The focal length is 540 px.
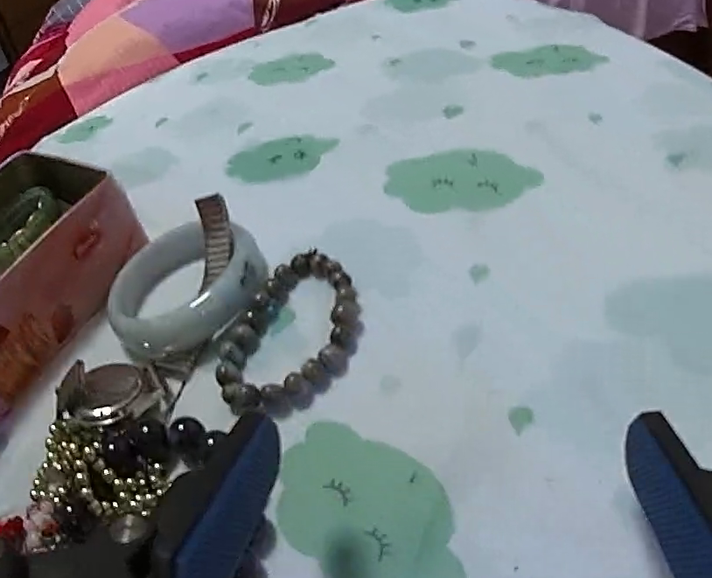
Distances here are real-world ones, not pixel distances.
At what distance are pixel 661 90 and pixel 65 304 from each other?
1.048 feet

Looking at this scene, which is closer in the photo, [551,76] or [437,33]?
[551,76]

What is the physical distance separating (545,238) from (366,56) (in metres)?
0.221

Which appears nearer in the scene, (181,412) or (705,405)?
(705,405)

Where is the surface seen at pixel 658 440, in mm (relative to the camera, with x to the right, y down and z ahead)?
(58, 30, 89)

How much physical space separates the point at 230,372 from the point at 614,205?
16.0 centimetres

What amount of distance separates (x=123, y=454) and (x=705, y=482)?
16.4cm

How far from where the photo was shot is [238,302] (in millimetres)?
204

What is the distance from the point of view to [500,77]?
28.5 centimetres

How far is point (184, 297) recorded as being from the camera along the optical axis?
0.230 meters

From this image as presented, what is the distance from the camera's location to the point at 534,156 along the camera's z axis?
22.8 cm

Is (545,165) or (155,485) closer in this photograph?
(155,485)

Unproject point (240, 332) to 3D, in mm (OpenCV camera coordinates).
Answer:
(-43, 16, 197)

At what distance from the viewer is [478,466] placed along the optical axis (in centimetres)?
14.1

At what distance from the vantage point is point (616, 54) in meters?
0.273

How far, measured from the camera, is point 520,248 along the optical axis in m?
0.193

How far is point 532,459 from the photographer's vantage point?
13.7 cm

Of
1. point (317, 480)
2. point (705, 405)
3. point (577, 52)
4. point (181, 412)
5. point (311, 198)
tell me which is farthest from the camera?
point (577, 52)

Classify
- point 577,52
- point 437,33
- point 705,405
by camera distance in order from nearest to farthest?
point 705,405 < point 577,52 < point 437,33

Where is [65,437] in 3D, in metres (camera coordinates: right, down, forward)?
(-0.106, 0.052, 0.166)

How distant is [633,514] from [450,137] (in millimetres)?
196

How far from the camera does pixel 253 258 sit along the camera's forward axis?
0.709 ft

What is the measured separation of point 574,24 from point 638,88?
103 millimetres
